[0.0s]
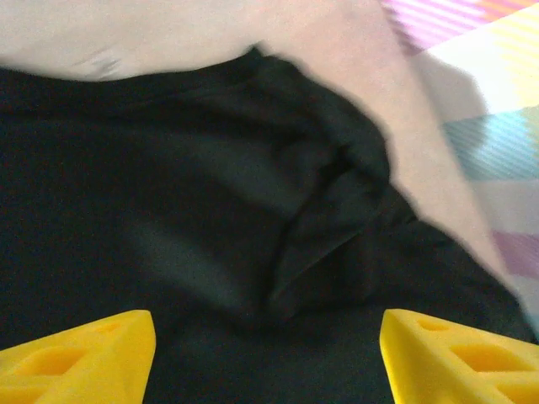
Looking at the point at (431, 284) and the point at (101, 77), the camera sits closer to the point at (101, 77).
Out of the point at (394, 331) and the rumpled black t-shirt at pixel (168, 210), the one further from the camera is the rumpled black t-shirt at pixel (168, 210).
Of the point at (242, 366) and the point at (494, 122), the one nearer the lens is the point at (242, 366).
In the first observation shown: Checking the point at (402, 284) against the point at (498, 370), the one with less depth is the point at (498, 370).
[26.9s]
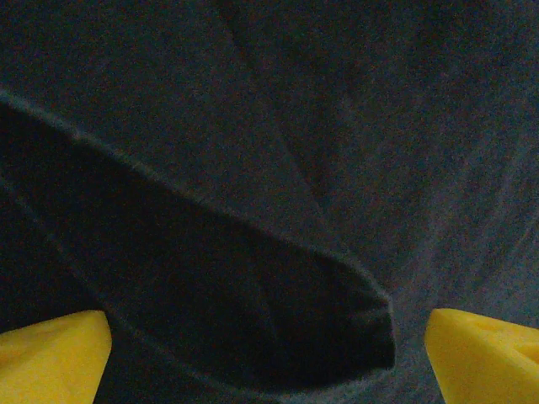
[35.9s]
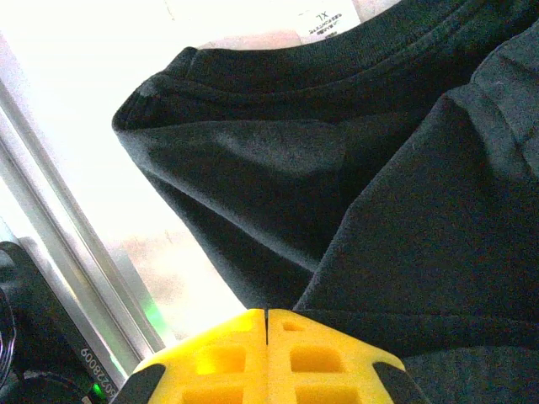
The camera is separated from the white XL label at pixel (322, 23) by 16.1 centimetres.
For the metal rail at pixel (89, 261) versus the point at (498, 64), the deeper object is the metal rail at pixel (89, 261).
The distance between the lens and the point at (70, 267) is 18.9 centimetres.
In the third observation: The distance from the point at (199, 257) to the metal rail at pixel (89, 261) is 6.6 centimetres.
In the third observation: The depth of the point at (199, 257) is 18.2 centimetres.
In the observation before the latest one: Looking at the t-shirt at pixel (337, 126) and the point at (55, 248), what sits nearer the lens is the point at (55, 248).
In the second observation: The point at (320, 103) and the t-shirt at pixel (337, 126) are 1.0 centimetres apart.
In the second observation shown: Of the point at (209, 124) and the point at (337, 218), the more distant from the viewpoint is the point at (337, 218).
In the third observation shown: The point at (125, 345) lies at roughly 20.2 centimetres from the camera.
